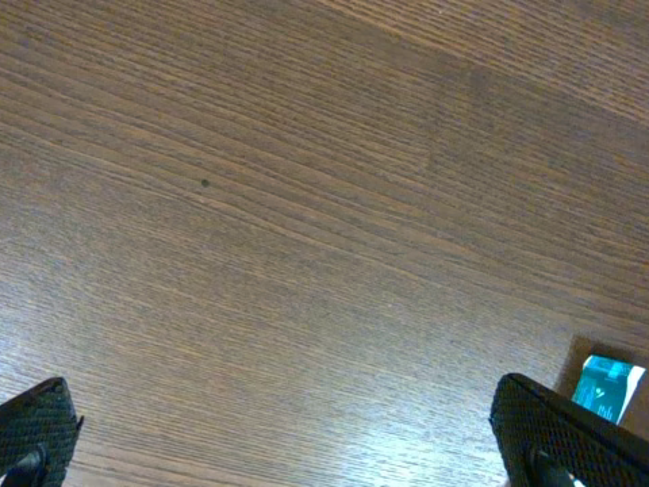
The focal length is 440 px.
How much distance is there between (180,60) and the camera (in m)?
0.19

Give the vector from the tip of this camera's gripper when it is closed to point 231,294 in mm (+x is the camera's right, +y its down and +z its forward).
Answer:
(-38, -8, 125)

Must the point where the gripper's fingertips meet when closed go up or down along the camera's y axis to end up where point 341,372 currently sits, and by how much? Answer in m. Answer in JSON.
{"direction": "down", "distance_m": 0.035}

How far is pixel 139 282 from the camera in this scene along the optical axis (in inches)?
8.38

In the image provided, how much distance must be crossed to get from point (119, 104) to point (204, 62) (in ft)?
0.14

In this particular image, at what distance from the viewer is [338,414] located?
0.789 feet

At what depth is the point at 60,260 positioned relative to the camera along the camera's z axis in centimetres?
20.6

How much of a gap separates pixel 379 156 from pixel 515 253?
0.09 m

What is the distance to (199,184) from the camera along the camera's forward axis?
206 mm

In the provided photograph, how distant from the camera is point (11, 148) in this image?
19.2cm

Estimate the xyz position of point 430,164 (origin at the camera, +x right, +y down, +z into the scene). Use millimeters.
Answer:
(51, -38, 216)

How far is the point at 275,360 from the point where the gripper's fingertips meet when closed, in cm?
13.9

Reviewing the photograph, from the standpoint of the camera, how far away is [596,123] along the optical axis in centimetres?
22.1

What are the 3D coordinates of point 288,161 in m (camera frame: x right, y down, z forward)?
(-0.017, -0.039, 0.208)

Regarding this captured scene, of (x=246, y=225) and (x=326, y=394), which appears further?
(x=326, y=394)

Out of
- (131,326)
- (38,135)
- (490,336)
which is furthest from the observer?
(490,336)

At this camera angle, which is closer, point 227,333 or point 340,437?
point 227,333

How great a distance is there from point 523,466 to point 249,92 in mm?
175

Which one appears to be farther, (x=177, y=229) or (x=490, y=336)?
(x=490, y=336)

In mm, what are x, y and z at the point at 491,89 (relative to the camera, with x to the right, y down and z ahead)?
(78, -72, 212)

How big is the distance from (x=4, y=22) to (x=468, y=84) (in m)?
0.21

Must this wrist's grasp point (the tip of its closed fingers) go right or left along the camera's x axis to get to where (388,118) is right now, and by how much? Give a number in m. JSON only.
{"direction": "right", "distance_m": 0.038}

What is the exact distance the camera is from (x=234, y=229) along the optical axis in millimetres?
212

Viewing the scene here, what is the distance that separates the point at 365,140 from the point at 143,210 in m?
0.11

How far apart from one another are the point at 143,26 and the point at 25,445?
178 millimetres

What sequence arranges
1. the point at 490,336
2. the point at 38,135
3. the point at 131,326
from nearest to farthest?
the point at 38,135 → the point at 131,326 → the point at 490,336

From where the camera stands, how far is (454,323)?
0.774 ft
